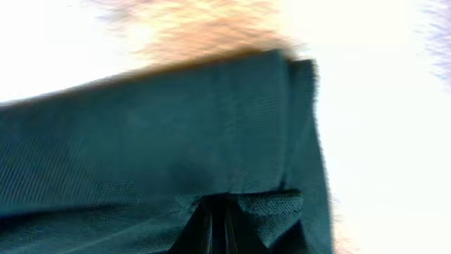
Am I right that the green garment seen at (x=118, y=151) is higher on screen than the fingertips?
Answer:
yes
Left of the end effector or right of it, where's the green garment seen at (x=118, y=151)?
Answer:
left
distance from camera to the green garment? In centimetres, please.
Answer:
8.6
